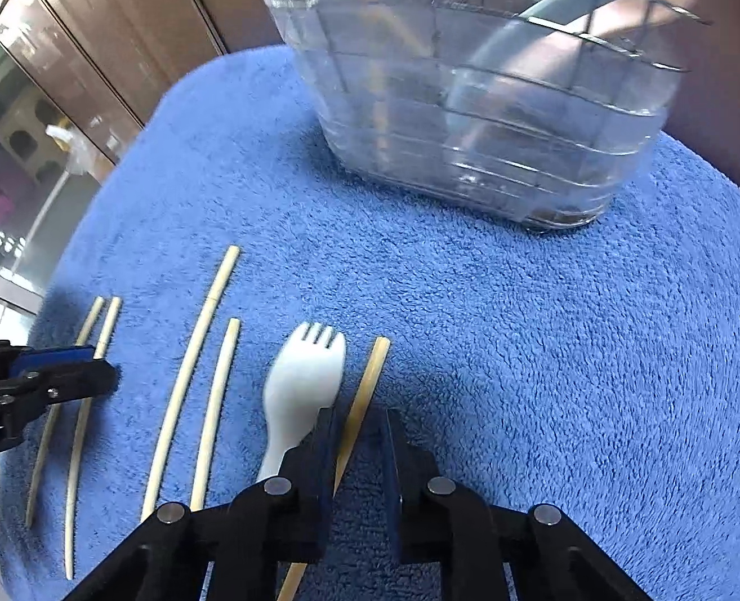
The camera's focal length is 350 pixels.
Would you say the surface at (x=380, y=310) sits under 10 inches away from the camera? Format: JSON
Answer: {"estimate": true}
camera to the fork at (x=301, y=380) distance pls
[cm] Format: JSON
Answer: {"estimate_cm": 12.5}
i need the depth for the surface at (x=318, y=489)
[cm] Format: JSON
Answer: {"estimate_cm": 7.5}
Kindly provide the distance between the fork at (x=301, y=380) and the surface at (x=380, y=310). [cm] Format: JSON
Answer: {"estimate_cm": 4.0}
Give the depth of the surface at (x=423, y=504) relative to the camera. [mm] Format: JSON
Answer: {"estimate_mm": 69}
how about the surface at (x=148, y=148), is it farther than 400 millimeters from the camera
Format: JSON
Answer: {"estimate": false}
